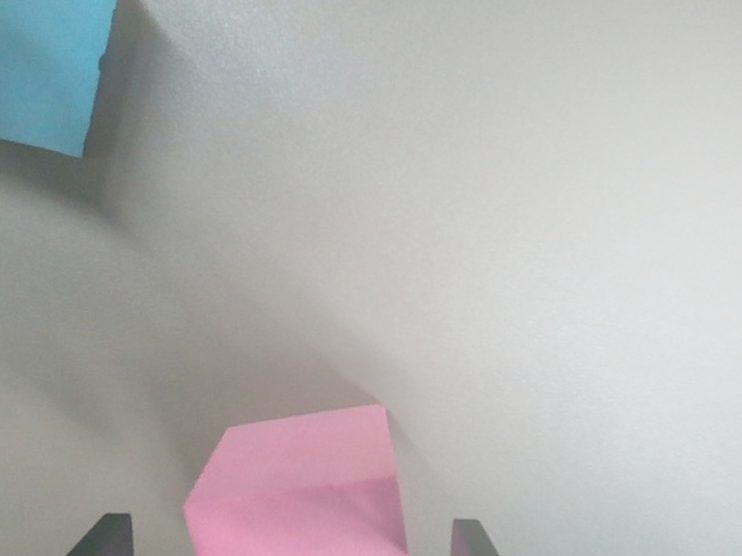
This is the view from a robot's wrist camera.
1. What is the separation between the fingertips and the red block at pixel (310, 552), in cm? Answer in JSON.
{"answer_cm": 1.8}
